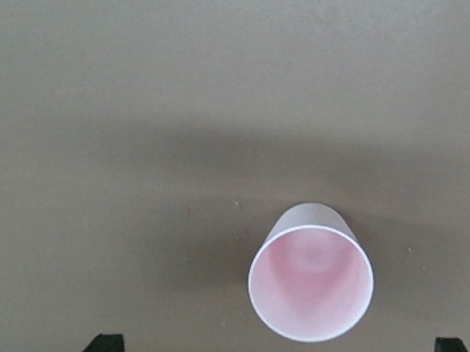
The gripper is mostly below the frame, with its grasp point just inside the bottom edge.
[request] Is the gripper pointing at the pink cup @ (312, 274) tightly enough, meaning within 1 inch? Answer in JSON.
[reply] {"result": false}
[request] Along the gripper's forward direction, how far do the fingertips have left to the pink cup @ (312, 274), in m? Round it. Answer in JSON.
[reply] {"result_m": 0.23}
